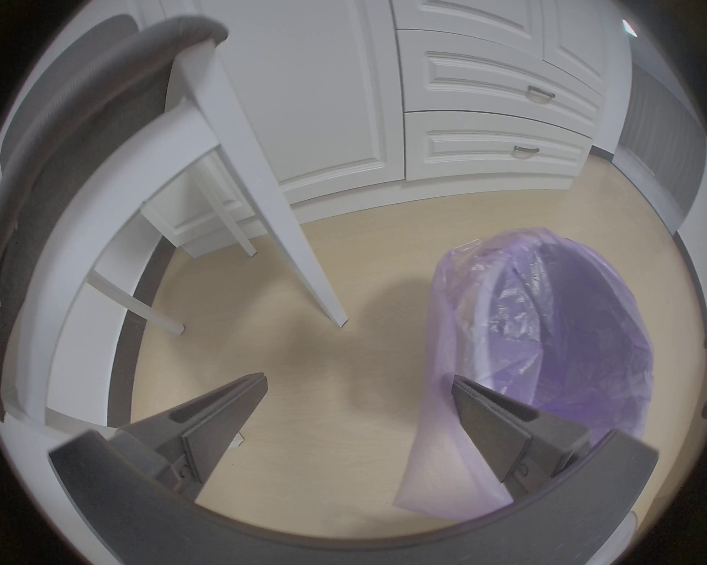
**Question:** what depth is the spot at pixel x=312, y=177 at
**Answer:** approximately 44.7 cm

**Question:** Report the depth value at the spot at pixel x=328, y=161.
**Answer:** approximately 41.5 cm

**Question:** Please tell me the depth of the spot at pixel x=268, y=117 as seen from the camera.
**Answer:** approximately 30.2 cm

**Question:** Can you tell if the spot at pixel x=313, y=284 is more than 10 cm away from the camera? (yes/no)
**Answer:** yes

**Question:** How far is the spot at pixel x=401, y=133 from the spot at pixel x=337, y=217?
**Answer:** approximately 29.7 cm

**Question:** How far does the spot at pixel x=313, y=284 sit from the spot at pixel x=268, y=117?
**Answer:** approximately 37.6 cm

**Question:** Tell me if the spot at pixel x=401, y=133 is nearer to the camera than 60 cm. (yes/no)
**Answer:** yes

